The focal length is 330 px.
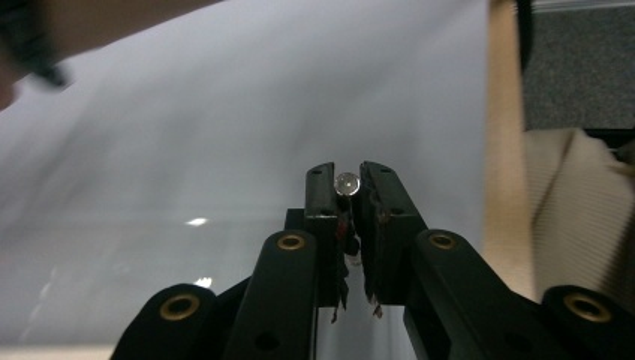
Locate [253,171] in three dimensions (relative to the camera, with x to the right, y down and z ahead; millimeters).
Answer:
(-36, -5, 185)

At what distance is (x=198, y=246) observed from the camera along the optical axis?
0.172m

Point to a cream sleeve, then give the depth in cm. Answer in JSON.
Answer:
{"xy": [575, 203], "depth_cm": 21.2}

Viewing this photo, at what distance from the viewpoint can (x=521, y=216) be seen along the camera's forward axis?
0.145 m

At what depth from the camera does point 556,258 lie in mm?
204

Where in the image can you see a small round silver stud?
[346, 182]

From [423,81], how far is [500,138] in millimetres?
52

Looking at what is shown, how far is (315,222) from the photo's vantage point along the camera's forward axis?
80 mm

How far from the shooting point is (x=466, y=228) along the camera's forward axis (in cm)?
13.9

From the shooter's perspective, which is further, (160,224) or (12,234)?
(12,234)

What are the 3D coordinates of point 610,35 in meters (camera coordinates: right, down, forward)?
(0.771, -0.382, 0.853)

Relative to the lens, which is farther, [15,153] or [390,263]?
[15,153]

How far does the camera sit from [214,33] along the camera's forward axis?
0.858 ft

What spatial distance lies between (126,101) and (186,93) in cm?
5.7

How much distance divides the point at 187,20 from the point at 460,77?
0.776ft

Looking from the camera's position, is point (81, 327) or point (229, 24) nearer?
point (81, 327)

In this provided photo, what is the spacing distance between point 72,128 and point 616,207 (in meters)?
0.390

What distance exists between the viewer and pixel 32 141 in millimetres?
266

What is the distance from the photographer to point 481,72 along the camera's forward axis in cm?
17.1
